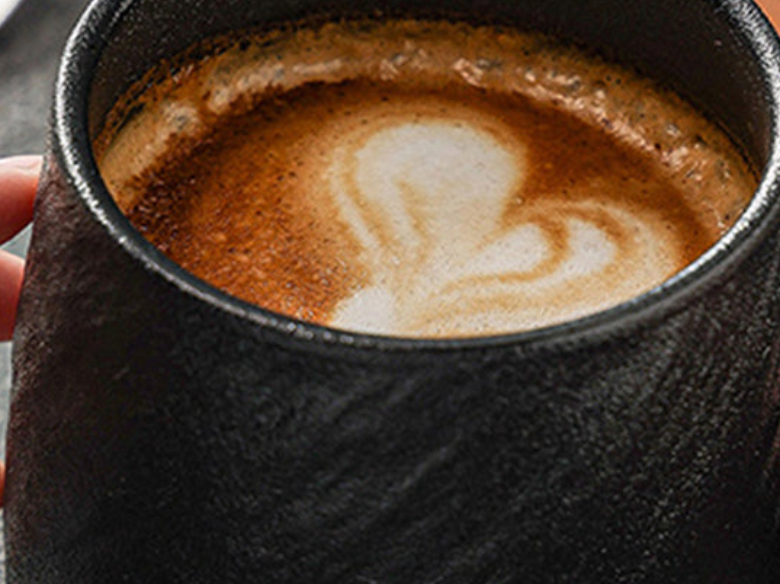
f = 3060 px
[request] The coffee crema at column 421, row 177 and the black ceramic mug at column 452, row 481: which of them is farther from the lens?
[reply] The coffee crema
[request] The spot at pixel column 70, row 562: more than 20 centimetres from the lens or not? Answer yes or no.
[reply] Yes
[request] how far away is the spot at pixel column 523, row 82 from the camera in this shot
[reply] 39.4 centimetres
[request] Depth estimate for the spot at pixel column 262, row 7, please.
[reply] 38.2 centimetres
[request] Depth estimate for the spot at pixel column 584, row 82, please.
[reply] 39.1 centimetres
